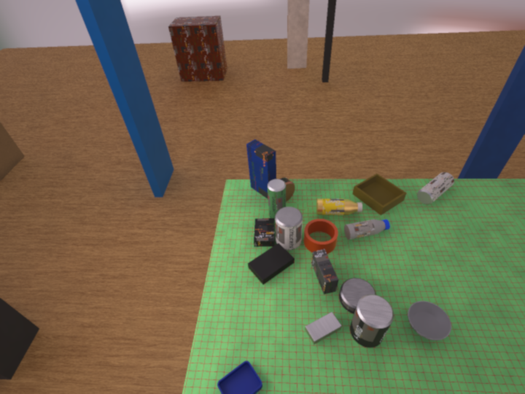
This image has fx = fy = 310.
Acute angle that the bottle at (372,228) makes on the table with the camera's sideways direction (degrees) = 12
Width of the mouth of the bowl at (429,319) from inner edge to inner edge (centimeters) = 8.7
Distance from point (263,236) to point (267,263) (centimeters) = 8.8
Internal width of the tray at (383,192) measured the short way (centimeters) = 9.6
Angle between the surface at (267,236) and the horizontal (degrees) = 0
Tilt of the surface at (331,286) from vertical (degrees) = 0
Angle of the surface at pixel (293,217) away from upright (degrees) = 90
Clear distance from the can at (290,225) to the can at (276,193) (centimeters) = 4.3
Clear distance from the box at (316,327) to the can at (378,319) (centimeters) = 2.0
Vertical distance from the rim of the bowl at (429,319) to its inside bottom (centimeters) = 2.0
